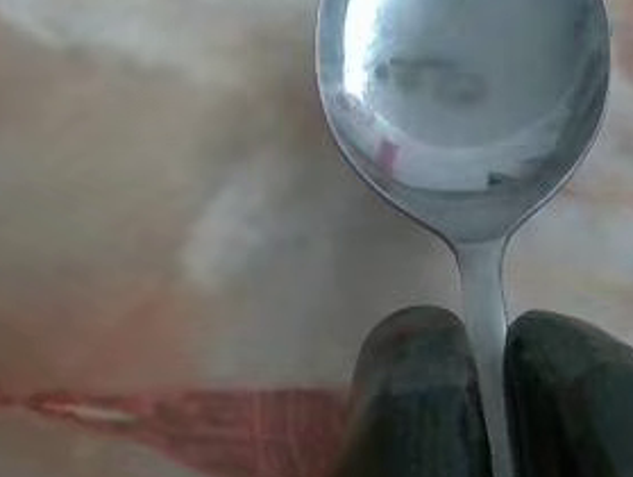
Checking: how far is the spoon at column 461, row 28 from my camera right now in millimeters? Use a full sentence.
The spoon at column 461, row 28 sits 131 mm from the camera.

What's the distance between the spoon at column 461, row 28 and the spot at pixel column 470, row 5 in millimeters? Use a full sentence.
The distance of the spoon at column 461, row 28 from the spot at pixel column 470, row 5 is about 3 mm.

Estimate the distance from the camera to the spot at pixel column 393, row 289. In millimeters, please. Use a full sentence.
From where the picture was taken, the spot at pixel column 393, row 289 is about 133 mm away.

Ranking the spot at pixel column 246, row 271 and the spot at pixel column 463, row 371 by distance from the camera, which comes out farther? Use a full sentence.
Looking at the spot at pixel column 246, row 271 and the spot at pixel column 463, row 371, the one further back is the spot at pixel column 246, row 271.

Depth estimate for the spot at pixel column 48, row 298, please. In millimeters, please. Use a full sentence.
The spot at pixel column 48, row 298 sits 138 mm from the camera.

